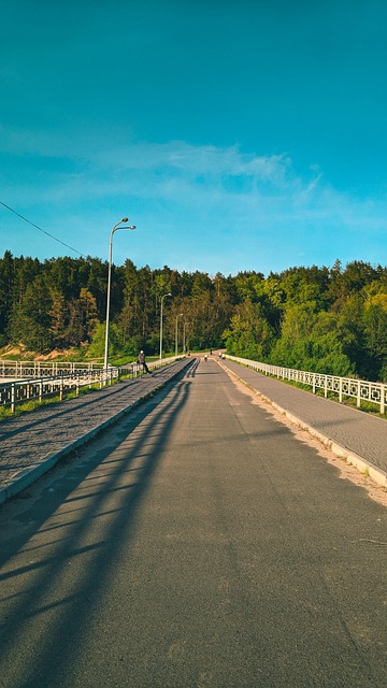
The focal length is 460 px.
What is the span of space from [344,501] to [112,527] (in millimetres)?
3014

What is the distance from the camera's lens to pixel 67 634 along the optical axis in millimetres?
3047

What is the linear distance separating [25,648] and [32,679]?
0.31m

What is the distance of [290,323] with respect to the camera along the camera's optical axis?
2530 inches

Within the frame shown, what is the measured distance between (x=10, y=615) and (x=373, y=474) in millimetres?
5527

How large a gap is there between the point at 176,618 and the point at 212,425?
938 centimetres

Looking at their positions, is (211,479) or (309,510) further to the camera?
(211,479)

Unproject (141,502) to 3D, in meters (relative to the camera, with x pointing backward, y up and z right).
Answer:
(-5.87, -2.00, -0.66)

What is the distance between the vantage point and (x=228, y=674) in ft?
8.77

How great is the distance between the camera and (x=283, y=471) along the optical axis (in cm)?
757

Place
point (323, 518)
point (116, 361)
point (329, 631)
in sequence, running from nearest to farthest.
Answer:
1. point (329, 631)
2. point (323, 518)
3. point (116, 361)

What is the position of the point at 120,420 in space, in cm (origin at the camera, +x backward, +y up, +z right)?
(-1330, -220, -208)

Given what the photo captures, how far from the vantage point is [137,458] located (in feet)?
27.7

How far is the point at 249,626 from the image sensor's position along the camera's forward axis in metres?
3.14

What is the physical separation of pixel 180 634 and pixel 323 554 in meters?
1.86

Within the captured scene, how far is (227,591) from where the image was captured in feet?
11.8

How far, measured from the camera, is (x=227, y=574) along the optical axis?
3908 mm

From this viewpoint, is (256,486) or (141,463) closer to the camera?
(256,486)

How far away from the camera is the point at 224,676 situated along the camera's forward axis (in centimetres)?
265

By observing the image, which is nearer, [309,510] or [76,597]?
[76,597]

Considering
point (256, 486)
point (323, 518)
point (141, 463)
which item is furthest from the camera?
point (141, 463)

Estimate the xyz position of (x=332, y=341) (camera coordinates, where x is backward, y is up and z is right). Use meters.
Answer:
(-47.88, 0.28, 14.34)

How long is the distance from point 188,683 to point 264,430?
31.0ft
